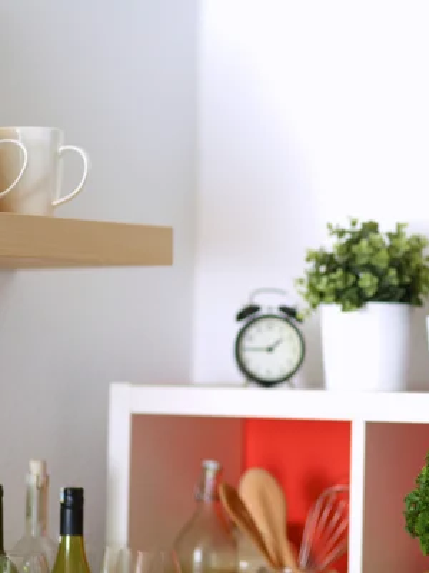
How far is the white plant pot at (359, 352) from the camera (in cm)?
261.7
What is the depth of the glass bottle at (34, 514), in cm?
248.9
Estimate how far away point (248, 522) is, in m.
2.71
